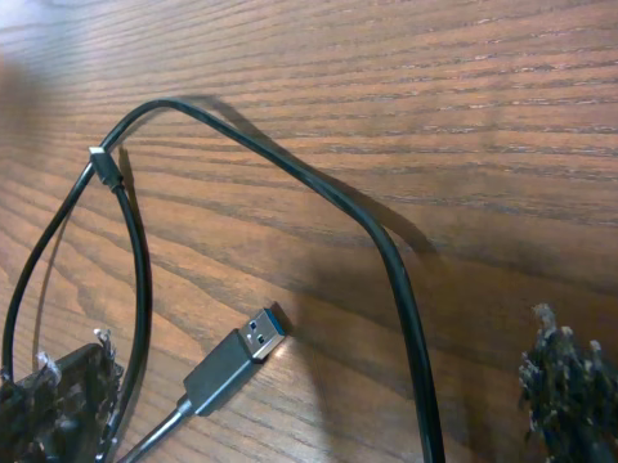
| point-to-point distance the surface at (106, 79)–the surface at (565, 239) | 26.3 cm. |
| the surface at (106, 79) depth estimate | 25.7 cm. |
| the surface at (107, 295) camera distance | 19.3 cm. |
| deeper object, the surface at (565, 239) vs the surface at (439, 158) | The surface at (439, 158). |
